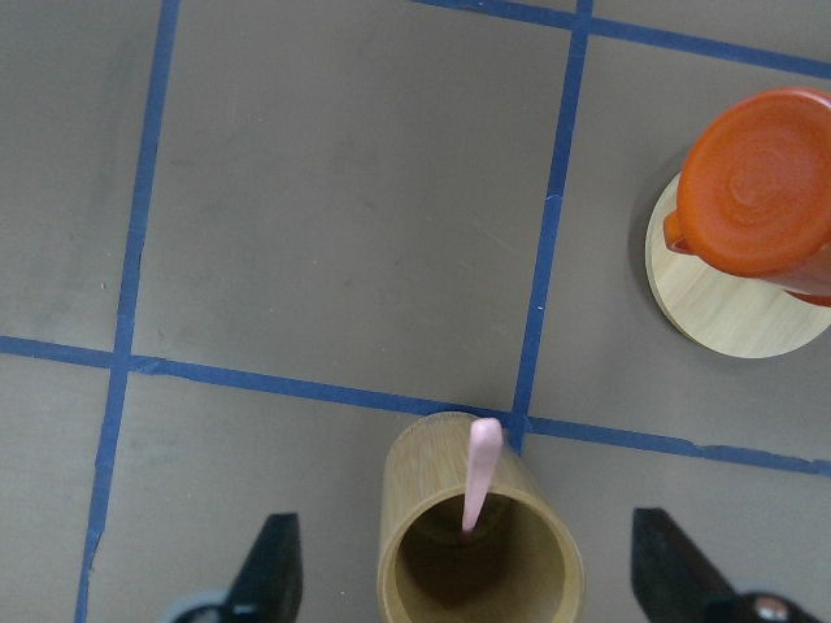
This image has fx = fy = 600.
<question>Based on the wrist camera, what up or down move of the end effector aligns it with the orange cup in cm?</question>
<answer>8.6 cm up.</answer>
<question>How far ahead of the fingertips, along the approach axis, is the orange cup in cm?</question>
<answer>5.9 cm.</answer>
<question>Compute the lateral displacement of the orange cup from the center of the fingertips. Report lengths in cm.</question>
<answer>10.4 cm to the right.</answer>
